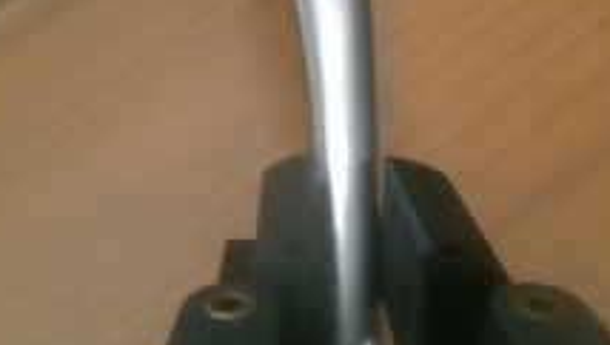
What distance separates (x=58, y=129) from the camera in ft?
0.450

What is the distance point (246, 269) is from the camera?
0.084m

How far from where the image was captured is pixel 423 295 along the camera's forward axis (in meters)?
0.075

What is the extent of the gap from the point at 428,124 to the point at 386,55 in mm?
20

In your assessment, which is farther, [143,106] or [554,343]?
[143,106]

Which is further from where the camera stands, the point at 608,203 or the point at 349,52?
the point at 608,203

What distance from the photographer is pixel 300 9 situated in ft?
0.335

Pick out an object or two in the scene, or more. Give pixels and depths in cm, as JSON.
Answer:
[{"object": "metal utensil handle", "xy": [332, 72], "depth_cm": 9.8}]

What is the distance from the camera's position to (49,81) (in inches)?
5.50

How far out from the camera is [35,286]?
12.9 cm

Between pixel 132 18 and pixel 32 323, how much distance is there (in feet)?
0.237

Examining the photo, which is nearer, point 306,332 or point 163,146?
point 306,332

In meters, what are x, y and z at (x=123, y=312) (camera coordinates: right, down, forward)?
(-0.038, 0.029, 0.129)

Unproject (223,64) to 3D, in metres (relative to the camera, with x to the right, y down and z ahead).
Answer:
(-0.019, -0.025, 0.145)

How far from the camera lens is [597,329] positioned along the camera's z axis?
67 millimetres

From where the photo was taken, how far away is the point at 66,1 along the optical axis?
0.145 metres
